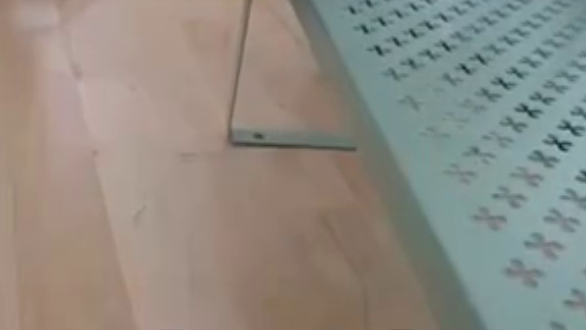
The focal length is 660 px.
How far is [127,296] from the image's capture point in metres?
0.289

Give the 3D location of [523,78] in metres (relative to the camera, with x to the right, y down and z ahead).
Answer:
(0.065, -0.024, 0.199)

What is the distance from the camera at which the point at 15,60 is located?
466mm

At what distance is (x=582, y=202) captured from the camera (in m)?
0.143

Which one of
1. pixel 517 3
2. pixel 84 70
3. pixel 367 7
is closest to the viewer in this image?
pixel 367 7

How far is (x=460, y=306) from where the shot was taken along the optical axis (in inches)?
4.49

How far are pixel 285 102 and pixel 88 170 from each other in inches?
6.24

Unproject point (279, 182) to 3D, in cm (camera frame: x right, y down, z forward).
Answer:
(-0.9, 1.1, 38.8)

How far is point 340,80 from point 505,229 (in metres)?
0.079

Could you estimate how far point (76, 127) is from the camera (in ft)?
1.321

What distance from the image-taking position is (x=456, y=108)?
0.176m

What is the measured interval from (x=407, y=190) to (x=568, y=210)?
32 mm

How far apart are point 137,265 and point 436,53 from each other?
173mm

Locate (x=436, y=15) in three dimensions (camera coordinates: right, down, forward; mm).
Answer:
(47, -50, 237)

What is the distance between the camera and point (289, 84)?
0.495 metres

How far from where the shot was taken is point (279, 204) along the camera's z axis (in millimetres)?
368

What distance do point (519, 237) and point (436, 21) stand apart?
0.121 metres

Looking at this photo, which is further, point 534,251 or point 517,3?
point 517,3

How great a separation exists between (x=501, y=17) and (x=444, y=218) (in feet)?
0.452

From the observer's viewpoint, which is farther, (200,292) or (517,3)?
(200,292)

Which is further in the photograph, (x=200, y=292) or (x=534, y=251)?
(x=200, y=292)

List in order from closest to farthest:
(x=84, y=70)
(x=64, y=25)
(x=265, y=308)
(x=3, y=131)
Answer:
1. (x=265, y=308)
2. (x=3, y=131)
3. (x=84, y=70)
4. (x=64, y=25)

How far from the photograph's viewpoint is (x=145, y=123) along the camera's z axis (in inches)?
16.55
